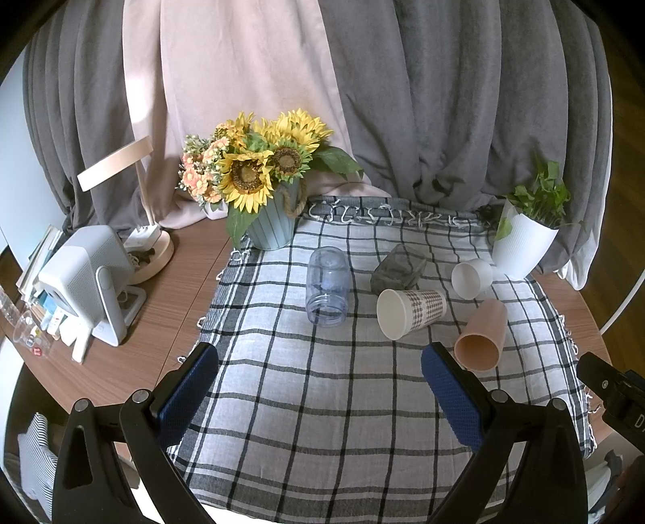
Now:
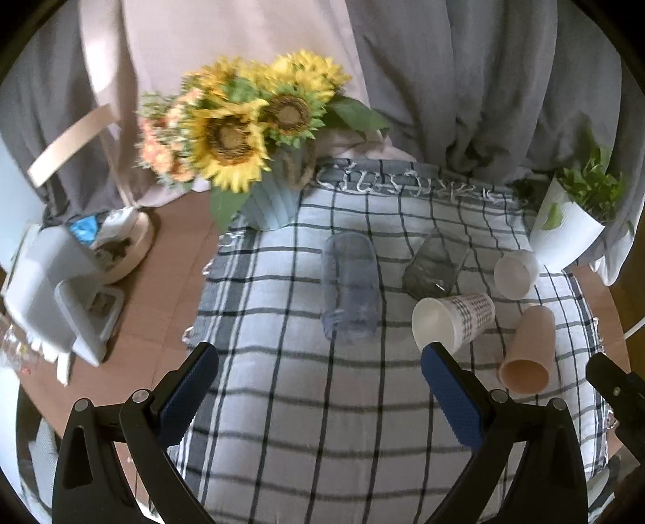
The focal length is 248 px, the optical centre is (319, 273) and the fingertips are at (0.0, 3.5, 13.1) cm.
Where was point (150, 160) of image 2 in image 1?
[188, 184]
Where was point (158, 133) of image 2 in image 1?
[196, 166]
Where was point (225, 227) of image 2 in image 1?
[236, 243]
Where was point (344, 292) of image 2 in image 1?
[325, 292]
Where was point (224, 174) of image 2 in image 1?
[241, 199]
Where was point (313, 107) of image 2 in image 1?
[302, 156]
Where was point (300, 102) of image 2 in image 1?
[295, 152]
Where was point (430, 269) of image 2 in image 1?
[394, 276]
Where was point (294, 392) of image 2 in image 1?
[283, 362]
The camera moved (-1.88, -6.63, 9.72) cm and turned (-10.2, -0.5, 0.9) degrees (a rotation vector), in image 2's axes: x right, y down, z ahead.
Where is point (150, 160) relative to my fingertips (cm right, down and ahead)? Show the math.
In image 1: (188, 184)
Lens distortion: too large to triangulate
Depth ~ 19.0 cm
Right of the camera ~ -17.3 cm
Down from the camera ~ -11.6 cm
Offset = (right, down, depth) - fingertips = (-17.3, -11.6, 19.0) - (0.0, 3.5, 13.1) = (-17.3, -15.1, 5.9) cm
Between the fingers? no
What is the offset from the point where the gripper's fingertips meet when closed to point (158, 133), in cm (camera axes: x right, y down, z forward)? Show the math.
In image 1: (196, 166)
Lens distortion: too large to triangulate
Depth ~ 18.4 cm
Right of the camera ~ -16.6 cm
Down from the camera ~ -14.5 cm
Offset = (right, down, depth) - fingertips = (-16.6, -14.5, 18.4) - (0.0, 3.5, 13.1) = (-16.6, -18.0, 5.3) cm
Between the fingers? no
